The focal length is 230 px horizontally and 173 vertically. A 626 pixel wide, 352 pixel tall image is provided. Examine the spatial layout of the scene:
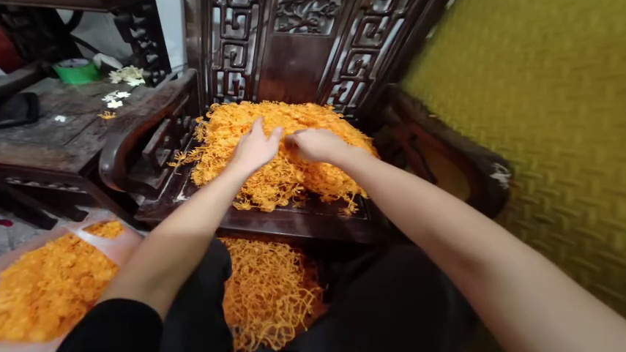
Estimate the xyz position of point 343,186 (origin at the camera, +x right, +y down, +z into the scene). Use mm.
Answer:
(59, 31, 561)

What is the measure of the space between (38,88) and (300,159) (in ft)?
2.331

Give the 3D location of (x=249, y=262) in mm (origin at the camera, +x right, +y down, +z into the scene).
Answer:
(-151, 273, 546)

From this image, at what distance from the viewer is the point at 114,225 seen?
46.3 centimetres

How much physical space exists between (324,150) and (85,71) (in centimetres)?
70.9

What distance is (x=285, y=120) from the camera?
552mm

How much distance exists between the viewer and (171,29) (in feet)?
1.650

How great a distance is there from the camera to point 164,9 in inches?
17.54

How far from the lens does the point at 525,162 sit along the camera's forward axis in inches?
18.02

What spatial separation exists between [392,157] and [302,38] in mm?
465

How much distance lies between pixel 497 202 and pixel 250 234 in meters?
0.492

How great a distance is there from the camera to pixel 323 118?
0.619 meters

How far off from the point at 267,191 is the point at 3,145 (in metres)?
0.535

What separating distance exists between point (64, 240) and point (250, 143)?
22.11 inches

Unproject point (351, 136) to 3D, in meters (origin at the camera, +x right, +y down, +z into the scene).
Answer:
(0.088, -0.131, 0.631)

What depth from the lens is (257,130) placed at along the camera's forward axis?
39.5 cm

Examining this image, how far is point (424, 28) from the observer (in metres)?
0.623

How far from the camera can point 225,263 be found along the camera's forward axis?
0.360m

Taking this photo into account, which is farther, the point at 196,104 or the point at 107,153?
the point at 196,104
